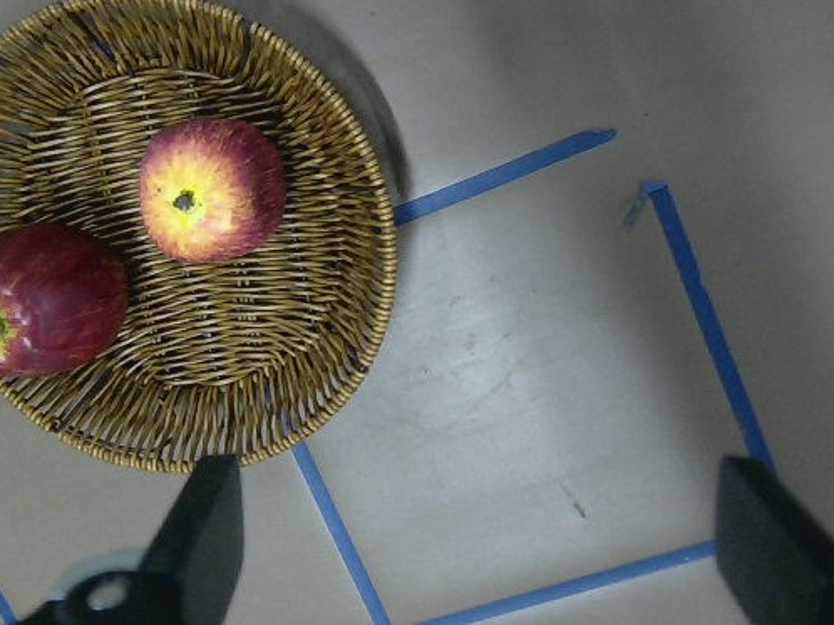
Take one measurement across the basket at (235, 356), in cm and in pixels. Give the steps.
Real size ≈ 25.1 cm
Edges: (34, 16), (291, 444)
Size in the image = √((291 − 34)² + (444 − 16)²) = 499 px
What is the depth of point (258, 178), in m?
0.367
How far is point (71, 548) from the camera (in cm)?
49.1
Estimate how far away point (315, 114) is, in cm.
38.6
